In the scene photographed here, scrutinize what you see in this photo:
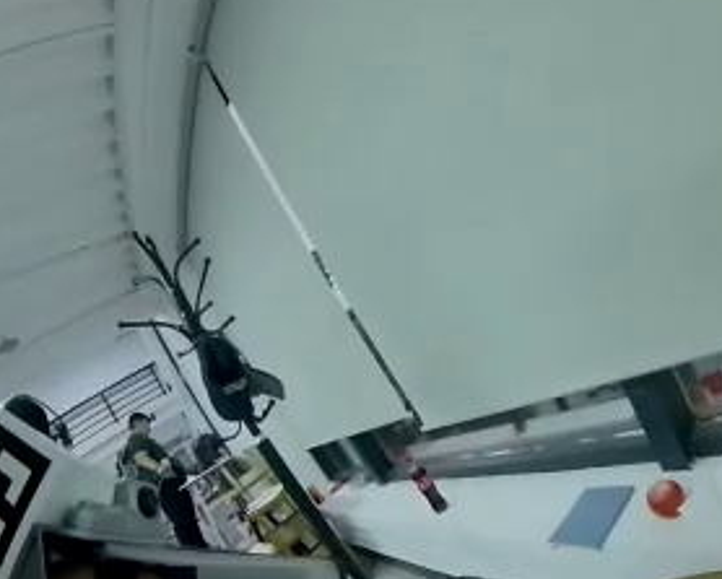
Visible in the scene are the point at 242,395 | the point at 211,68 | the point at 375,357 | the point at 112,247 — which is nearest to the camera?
the point at 242,395

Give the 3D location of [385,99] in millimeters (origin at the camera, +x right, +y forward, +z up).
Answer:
(45, 974, 466)

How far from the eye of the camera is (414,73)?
2.873 ft

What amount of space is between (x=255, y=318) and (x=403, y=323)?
137.3 centimetres

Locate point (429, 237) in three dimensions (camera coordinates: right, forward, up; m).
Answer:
(0.169, 1.002, 0.134)

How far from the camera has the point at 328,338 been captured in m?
1.69

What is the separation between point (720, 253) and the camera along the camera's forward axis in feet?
1.53

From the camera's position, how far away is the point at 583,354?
0.73 meters

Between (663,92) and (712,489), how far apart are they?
2.451ft

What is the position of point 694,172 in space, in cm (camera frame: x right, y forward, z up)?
(48.8, 47.6, 21.3)

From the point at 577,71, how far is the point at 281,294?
61.05 inches

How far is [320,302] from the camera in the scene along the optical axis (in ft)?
5.32

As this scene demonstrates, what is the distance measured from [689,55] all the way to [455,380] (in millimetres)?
945

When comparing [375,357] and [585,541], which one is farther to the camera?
[375,357]

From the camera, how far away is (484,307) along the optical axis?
92.6 centimetres

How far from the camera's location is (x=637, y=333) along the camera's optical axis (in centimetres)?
61.7

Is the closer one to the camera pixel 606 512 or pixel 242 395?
pixel 606 512

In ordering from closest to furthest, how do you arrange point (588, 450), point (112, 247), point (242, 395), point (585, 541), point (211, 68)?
point (585, 541) → point (588, 450) → point (242, 395) → point (211, 68) → point (112, 247)

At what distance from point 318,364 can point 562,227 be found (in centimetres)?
140.5

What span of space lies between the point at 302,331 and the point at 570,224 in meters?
1.40

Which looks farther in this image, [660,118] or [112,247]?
[112,247]

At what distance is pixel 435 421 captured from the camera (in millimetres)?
1271

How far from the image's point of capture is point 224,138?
181.1 centimetres
